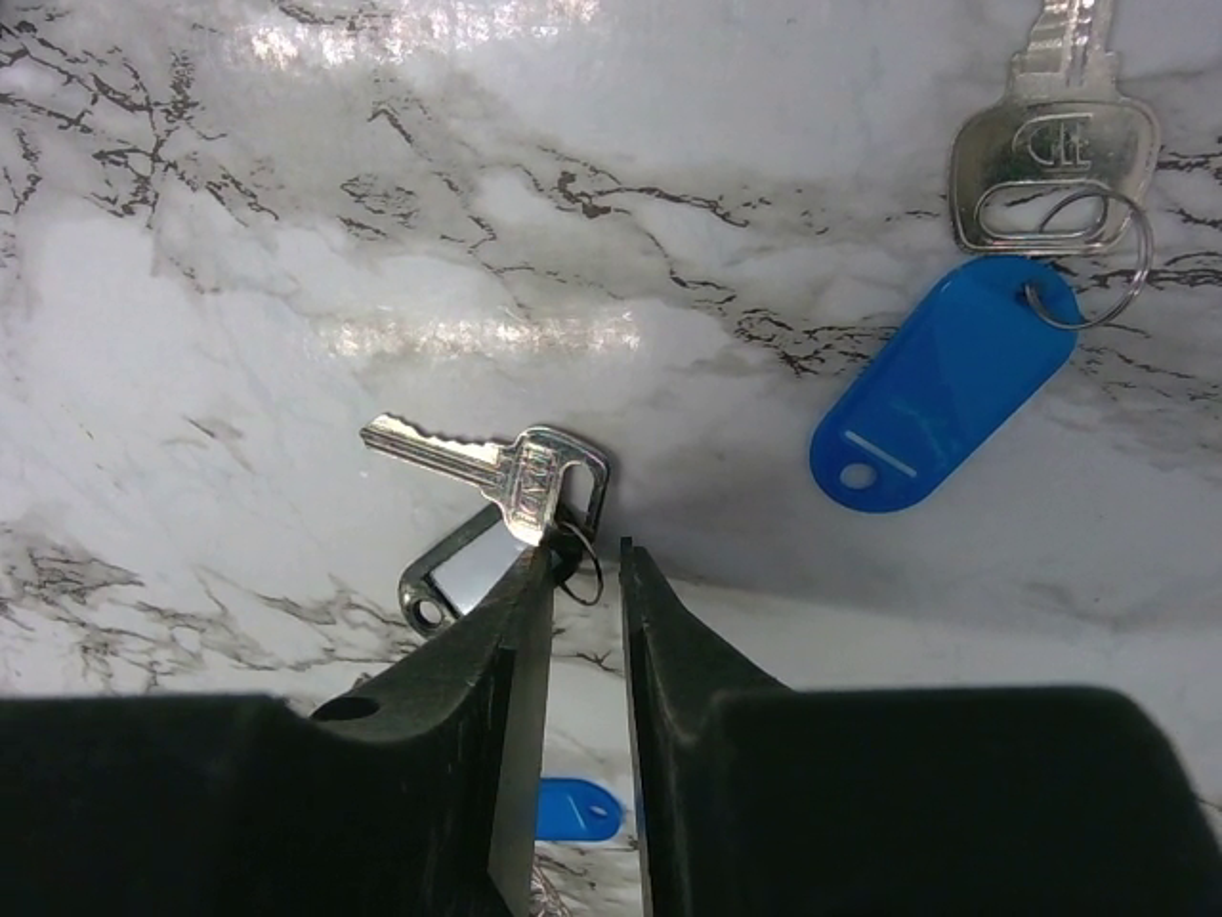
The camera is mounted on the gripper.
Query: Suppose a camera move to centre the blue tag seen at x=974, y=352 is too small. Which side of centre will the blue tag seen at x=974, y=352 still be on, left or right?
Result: right
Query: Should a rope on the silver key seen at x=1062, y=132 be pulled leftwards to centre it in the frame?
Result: yes
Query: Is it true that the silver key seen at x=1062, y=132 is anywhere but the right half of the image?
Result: no
